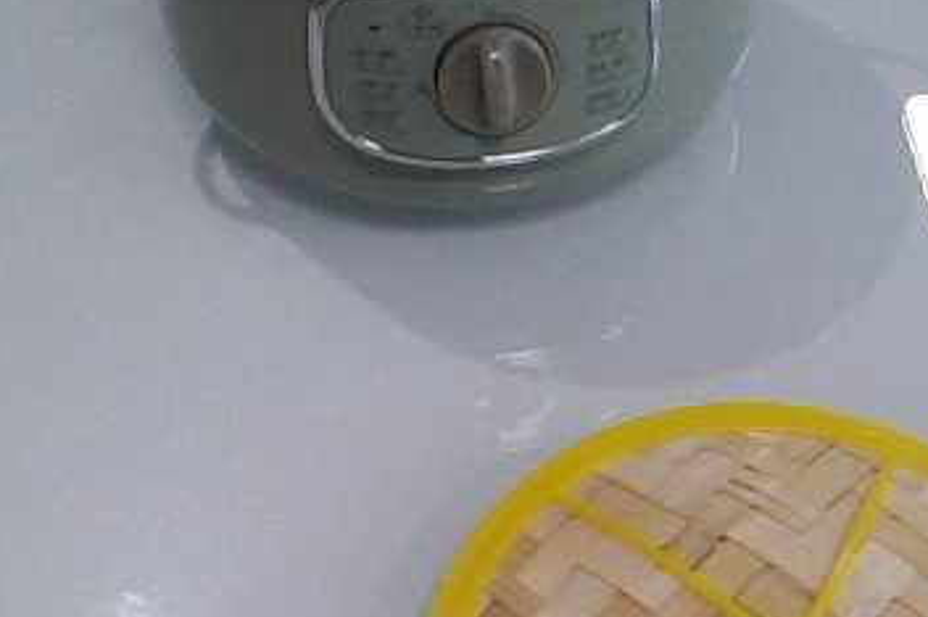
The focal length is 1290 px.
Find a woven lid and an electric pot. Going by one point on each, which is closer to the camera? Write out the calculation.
Woven lid: pixel (723, 584), depth ≈ 39.1 cm
Electric pot: pixel (407, 51), depth ≈ 43.6 cm
Depths: 39.1 < 43.6
Closer to the camera: woven lid
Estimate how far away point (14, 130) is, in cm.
55.8
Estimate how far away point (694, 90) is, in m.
0.503
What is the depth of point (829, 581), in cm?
39.0
